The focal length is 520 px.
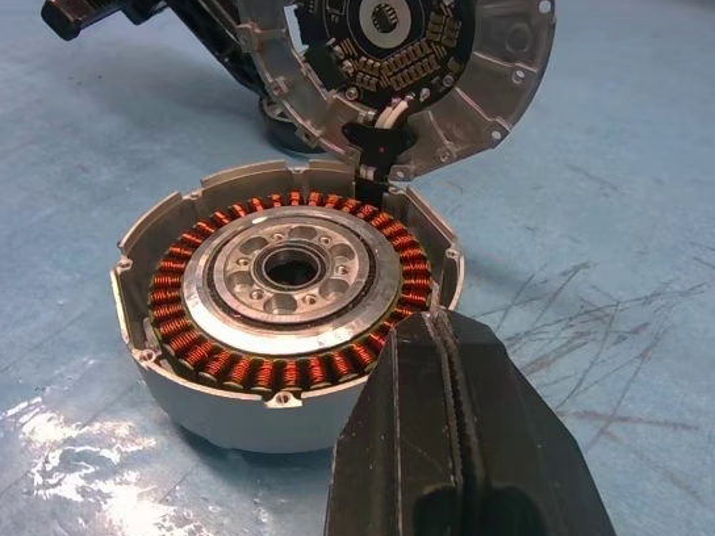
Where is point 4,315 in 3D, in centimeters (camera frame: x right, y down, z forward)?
(-11.4, 1.6, 17.0)

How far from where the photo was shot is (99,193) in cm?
21.6

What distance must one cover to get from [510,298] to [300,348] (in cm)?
8.4

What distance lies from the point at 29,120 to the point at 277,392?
21.8 centimetres

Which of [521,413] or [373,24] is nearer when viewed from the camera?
[521,413]

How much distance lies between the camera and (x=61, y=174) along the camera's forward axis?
225 mm

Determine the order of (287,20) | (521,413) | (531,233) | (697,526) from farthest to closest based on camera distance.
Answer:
(531,233) → (287,20) → (697,526) → (521,413)

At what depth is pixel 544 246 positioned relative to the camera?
19.8 centimetres

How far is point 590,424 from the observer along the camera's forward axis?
0.145 m

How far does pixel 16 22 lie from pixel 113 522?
1.157 ft

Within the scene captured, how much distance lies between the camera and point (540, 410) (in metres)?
0.070

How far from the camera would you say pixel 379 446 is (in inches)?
2.59

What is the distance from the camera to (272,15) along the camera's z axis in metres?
0.155

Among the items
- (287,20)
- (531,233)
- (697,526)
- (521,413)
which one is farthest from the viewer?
(531,233)

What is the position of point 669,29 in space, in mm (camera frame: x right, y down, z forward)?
(227, -173, 370)

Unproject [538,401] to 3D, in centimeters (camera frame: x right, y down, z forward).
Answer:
(2.5, 1.9, 7.2)

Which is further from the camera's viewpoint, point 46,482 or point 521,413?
point 46,482

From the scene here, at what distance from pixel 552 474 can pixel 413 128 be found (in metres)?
0.119

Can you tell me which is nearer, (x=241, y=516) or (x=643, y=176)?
(x=241, y=516)

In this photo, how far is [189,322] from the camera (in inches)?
5.37

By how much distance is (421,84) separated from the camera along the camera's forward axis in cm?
15.3

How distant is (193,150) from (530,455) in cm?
21.6

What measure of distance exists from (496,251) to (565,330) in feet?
0.134
